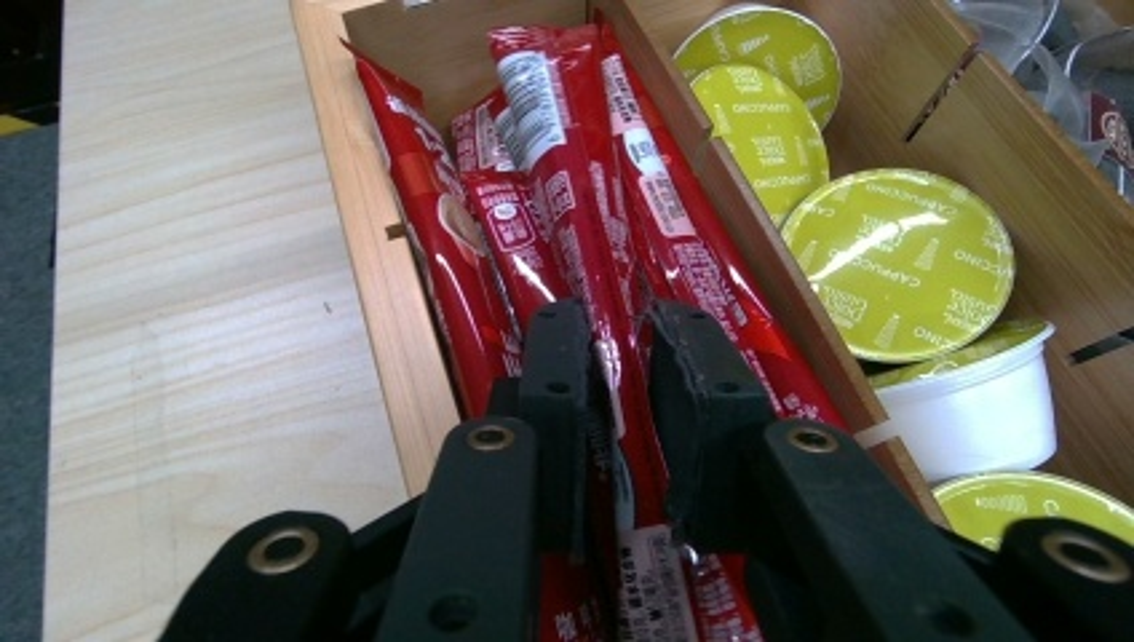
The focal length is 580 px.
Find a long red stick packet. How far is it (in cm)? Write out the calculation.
Position in the image: (447, 239)
Endpoints: (406, 231), (468, 211)
Span in pixels = √((468 − 406)² + (231 − 211)²) = 65 px
Actual span ≈ 1.3 cm
Distance from the camera = focal length × actual span ÷ span in pixels = 580 × 1.3 ÷ 65 = 11.6 cm
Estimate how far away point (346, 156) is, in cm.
12.7
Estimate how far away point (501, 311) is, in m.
0.113
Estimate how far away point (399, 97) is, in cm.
12.8
